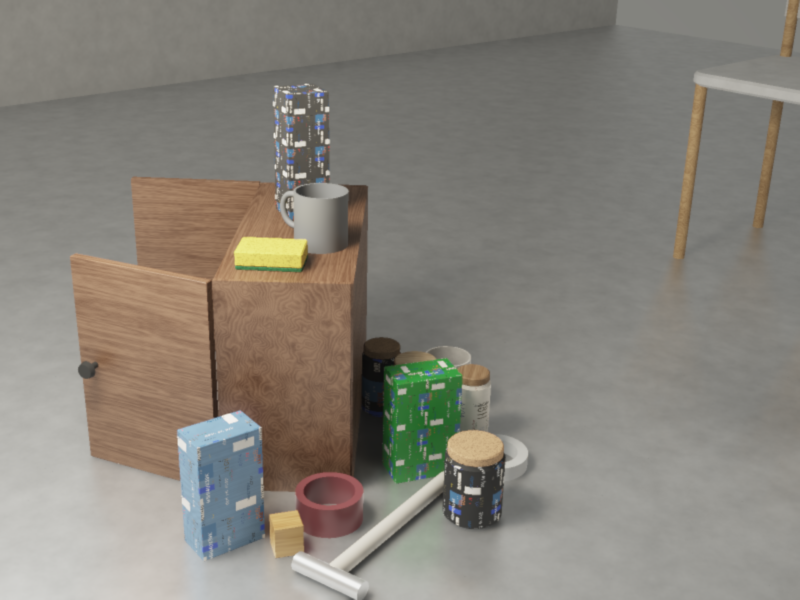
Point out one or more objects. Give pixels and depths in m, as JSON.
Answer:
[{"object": "box", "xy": [300, 138], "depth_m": 1.686}]

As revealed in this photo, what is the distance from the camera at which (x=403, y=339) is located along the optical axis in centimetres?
213.8

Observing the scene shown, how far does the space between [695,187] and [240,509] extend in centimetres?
216.5

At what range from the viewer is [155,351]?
1.557 meters

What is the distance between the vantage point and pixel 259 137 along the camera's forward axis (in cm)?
364.4

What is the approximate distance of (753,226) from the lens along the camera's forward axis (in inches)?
112.63

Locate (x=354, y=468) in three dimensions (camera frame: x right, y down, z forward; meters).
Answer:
(-0.073, 0.270, 1.680)

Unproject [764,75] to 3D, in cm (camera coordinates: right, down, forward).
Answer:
(84.3, -51.9, 242.7)

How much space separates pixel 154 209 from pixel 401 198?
3.840 feet

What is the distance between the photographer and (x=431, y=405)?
1609mm

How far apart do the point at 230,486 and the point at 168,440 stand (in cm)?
21.8

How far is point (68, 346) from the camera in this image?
2071 millimetres

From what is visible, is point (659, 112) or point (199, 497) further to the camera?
point (659, 112)

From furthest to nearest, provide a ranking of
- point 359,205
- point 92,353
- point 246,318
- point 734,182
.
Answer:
point 734,182
point 359,205
point 92,353
point 246,318

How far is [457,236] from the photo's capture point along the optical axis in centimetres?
273.1

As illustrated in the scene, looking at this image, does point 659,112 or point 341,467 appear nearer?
point 341,467

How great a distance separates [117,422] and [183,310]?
0.257m

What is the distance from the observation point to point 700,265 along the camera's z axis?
2574mm
